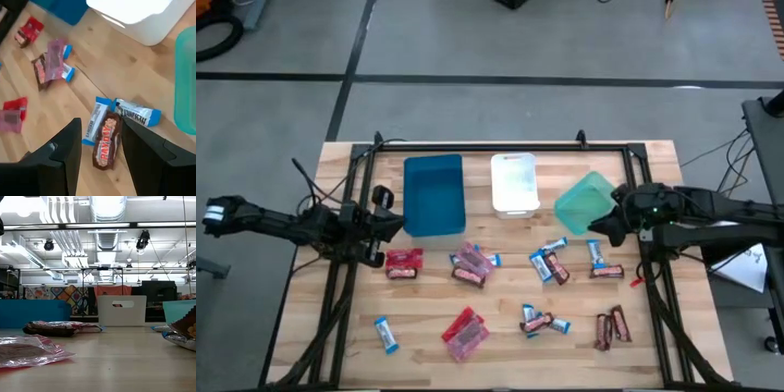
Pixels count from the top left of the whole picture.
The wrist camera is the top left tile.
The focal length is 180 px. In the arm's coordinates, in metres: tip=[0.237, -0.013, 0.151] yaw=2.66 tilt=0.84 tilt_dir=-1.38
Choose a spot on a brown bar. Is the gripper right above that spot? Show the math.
Brown bar: pixel (105, 142)
Spot straight below the gripper: (165, 136)
Gap right in the image ≈ -0.088 m
Gap up in the image ≈ -0.006 m
Image right, in the arm's axes = (cos(yaw), sin(yaw)) = (cos(2.66), sin(2.66)) = (-0.886, 0.463)
Image up, in the arm's axes = (-sin(yaw), cos(yaw)) = (-0.463, -0.886)
Move = gap right · image right + gap up · image up = -0.088 · (-0.886, 0.463) + (-0.006) · (-0.463, -0.886) = (0.081, -0.035) m
New position = tip + move = (0.237, -0.013) + (0.081, -0.035) = (0.318, -0.048) m
Distance to move = √(0.081² + (-0.035)²) = 0.088 m
Lined up (within 0.02 m)? 0.088 ≥ 0.02, so no
